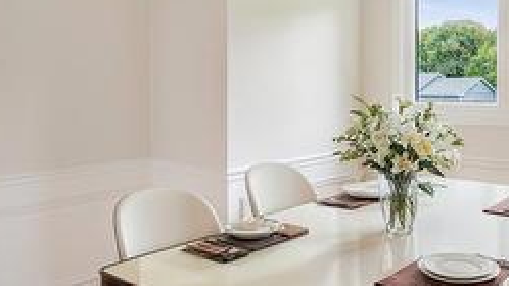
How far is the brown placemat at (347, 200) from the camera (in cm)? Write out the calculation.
Endpoints: (317, 201), (378, 199)
Physical size: about 28.2 cm
Apparent size = sqrt((378 - 317)^2 + (201 - 199)^2) = 61 px
Focal length: about 500 px
Depth = focal length * physical size / apparent size = 500 * 28.2 / 61 = 231.1 cm
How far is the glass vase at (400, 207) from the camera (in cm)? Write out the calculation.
Endpoints: (399, 172), (399, 235)
Physical size: about 22.8 cm
Apparent size = 235 - 172 = 63 px
Depth = focal length * physical size / apparent size = 500 * 22.8 / 63 = 181.0 cm
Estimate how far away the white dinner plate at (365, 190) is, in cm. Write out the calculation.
Endpoints: (341, 192), (383, 186)
Physical size: about 20.2 cm
Apparent size = sqrt((383 - 341)^2 + (192 - 186)^2) = 42 px
Depth = focal length * physical size / apparent size = 500 * 20.2 / 42 = 240.5 cm
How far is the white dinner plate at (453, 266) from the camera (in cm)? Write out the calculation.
Endpoints: (418, 268), (501, 268)
Physical size: about 23.5 cm
Apparent size = 501 - 418 = 83 px
Depth = focal length * physical size / apparent size = 500 * 23.5 / 83 = 141.6 cm
